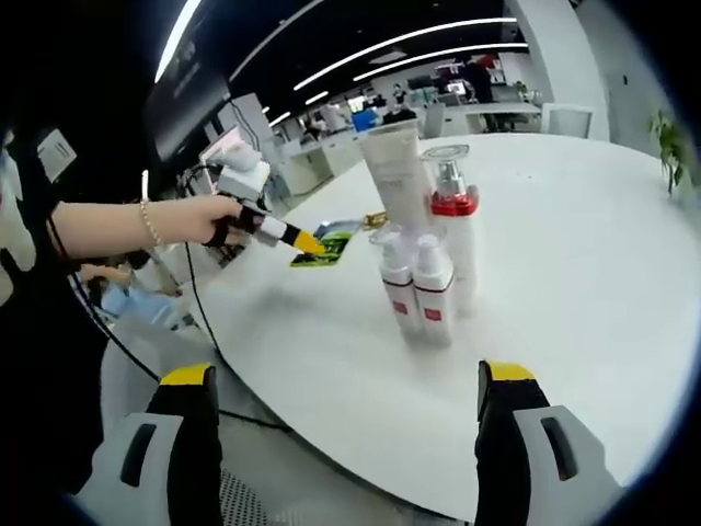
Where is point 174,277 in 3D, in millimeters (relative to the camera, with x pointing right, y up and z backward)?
(-1399, -108, -1512)

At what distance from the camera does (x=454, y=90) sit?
10.927ft

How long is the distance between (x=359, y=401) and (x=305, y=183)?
3.88 m

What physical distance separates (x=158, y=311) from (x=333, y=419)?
4.690 feet

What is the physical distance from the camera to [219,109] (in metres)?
0.51

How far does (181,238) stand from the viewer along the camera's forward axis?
9.59 inches

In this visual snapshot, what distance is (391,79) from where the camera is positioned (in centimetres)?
398.5

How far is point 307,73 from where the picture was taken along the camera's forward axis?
3.69 meters

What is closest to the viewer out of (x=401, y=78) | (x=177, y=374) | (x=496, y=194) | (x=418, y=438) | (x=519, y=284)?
(x=177, y=374)

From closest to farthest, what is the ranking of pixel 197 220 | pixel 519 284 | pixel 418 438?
pixel 418 438 < pixel 519 284 < pixel 197 220

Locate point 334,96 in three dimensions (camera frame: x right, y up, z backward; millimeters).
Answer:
(-287, 3954, -4444)

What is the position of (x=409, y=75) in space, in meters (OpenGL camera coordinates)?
(1.384, 4.209, -3.744)

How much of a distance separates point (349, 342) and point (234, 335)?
215mm

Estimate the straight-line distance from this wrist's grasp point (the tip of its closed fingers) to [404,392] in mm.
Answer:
96

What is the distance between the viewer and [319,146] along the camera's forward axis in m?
2.95

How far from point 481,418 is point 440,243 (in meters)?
0.11

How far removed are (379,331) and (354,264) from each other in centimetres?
14.8

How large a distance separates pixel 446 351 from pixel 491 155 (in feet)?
2.15

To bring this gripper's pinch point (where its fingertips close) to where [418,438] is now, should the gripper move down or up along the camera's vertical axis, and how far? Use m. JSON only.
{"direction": "down", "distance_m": 0.089}

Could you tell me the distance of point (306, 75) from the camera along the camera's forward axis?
3.72 meters

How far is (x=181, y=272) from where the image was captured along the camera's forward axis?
59.95 inches

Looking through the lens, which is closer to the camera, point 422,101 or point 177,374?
point 177,374

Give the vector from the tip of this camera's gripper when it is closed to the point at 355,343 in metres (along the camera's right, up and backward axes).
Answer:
(-0.001, -0.035, -0.127)

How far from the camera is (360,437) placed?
16.4 centimetres

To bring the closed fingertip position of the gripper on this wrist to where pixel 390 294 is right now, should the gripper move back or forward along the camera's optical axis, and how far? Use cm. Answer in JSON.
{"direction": "forward", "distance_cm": 7.4}

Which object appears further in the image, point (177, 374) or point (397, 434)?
point (397, 434)

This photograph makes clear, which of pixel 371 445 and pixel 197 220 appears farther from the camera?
pixel 197 220
